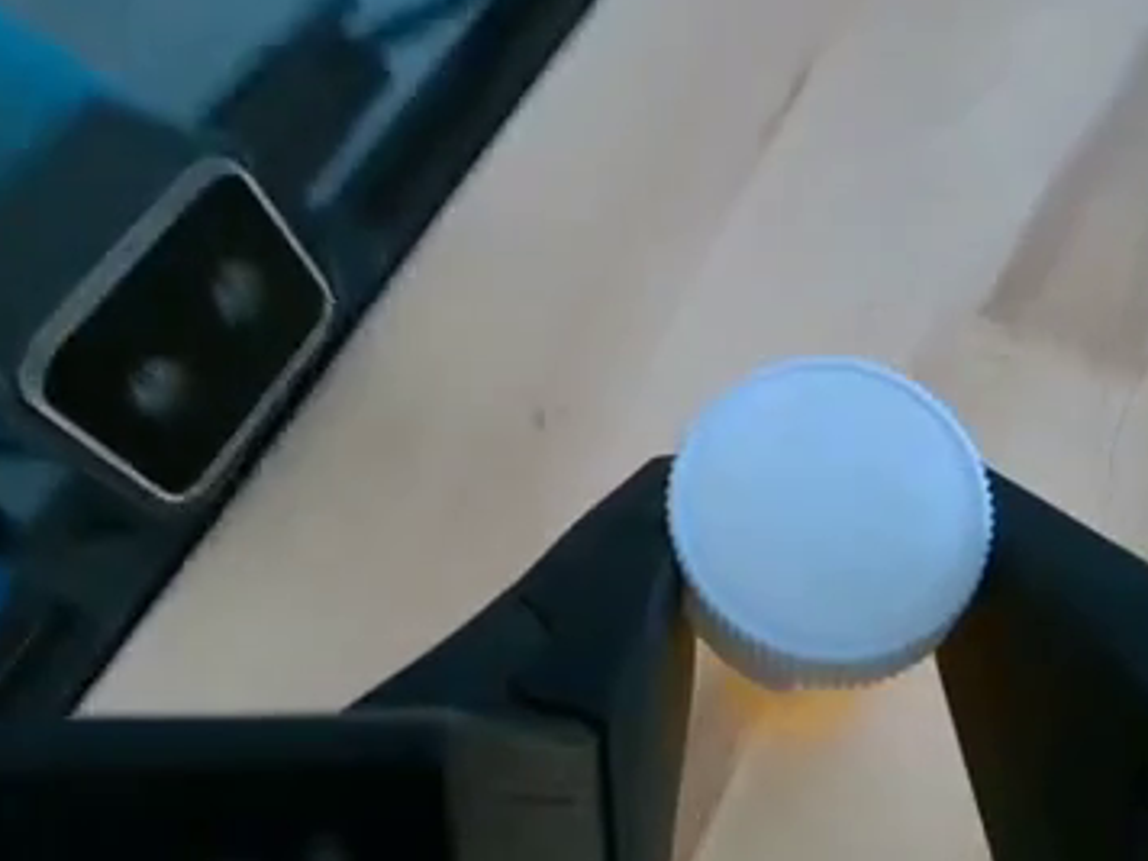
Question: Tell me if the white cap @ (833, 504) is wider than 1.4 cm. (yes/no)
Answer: Yes

